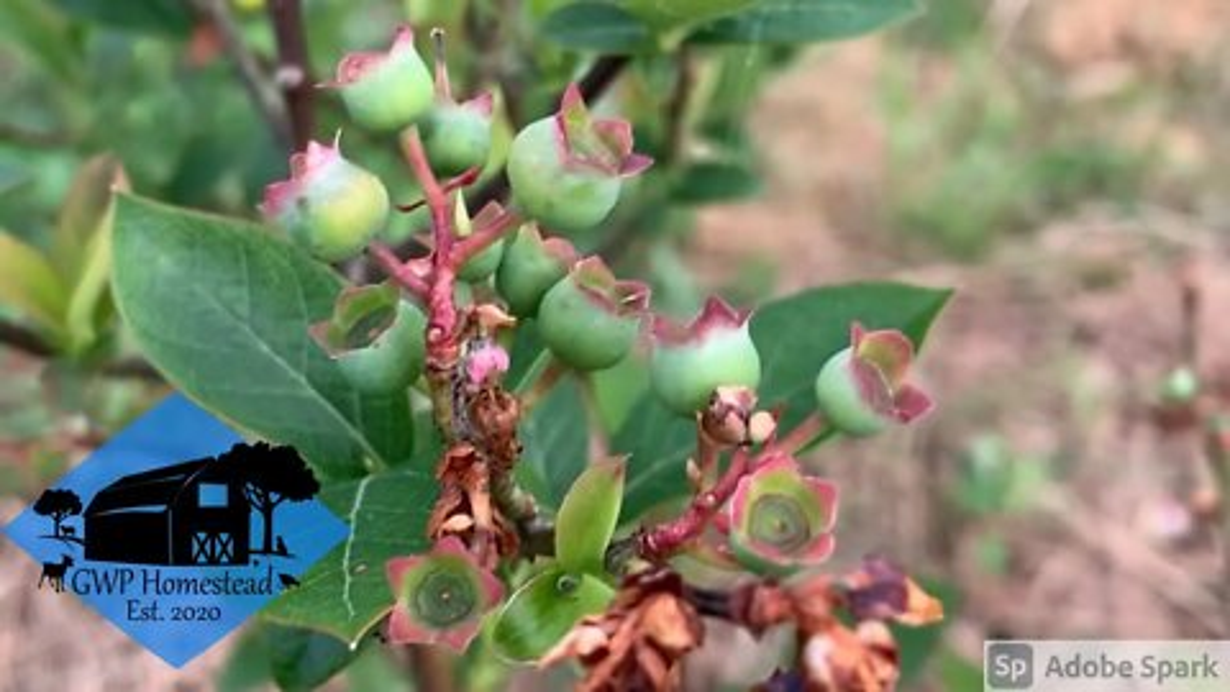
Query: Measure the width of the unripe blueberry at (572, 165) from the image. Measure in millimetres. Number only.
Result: 10
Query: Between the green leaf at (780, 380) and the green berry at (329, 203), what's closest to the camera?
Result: green berry
